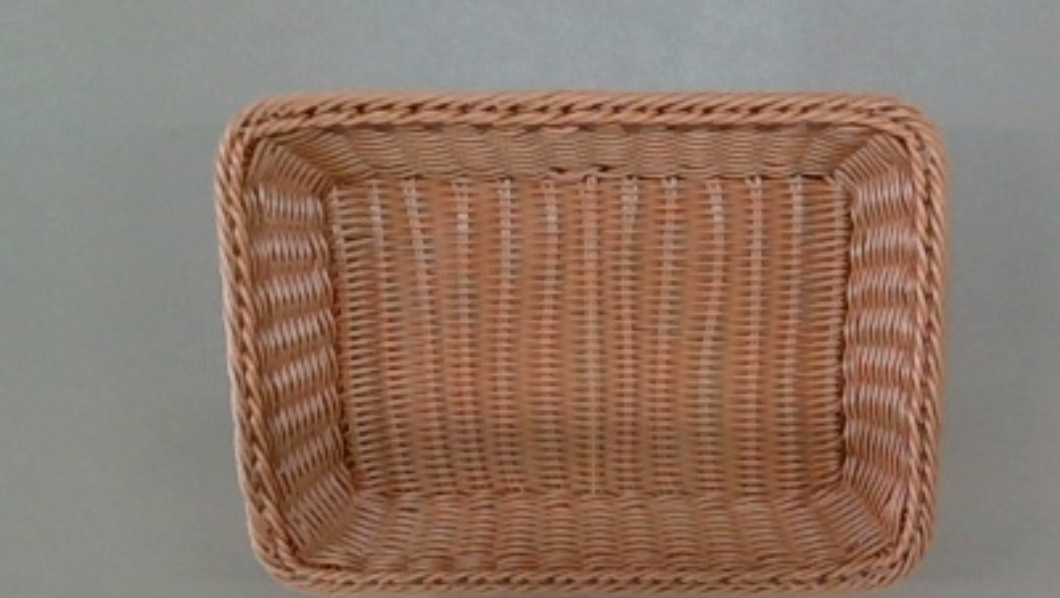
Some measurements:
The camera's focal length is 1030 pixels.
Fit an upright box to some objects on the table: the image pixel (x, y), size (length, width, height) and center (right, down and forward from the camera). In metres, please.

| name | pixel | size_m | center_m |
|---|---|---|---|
| brown wicker basket | [551, 342] | [0.335, 0.240, 0.061] | [0.029, 0.024, 0.517] |

